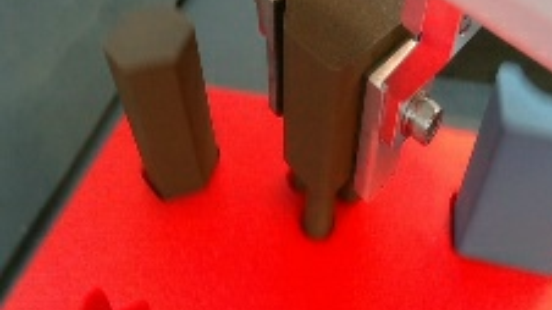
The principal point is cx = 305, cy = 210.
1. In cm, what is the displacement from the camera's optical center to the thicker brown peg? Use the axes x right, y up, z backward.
(-5.1, 2.9, -14.0)
